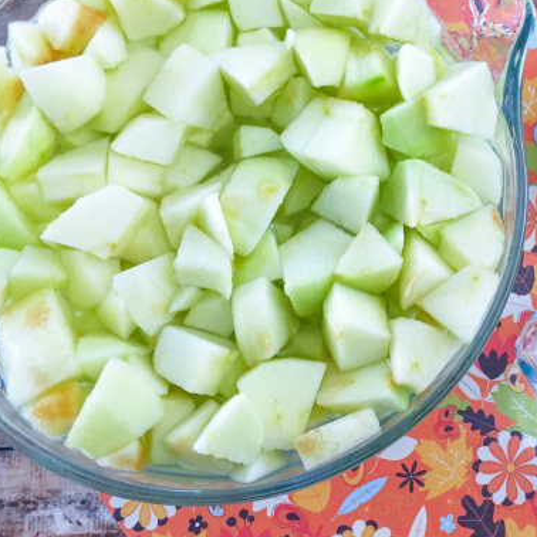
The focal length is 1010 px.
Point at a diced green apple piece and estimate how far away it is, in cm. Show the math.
Location: (34, 345)
Edge pixels: (27, 402), (44, 290)
Size in the image = √((44 - 27)² + (402 - 290)²) = 113 px
Actual size ≈ 3.3 cm
Distance from the camera = focal length × actual size / size in the image = 1010 × 3.3 / 113 = 29.5 cm
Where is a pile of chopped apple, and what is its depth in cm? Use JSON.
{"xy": [223, 203], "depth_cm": 30.0}
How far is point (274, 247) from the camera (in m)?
0.307
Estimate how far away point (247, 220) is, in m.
0.300
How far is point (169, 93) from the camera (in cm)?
30.4
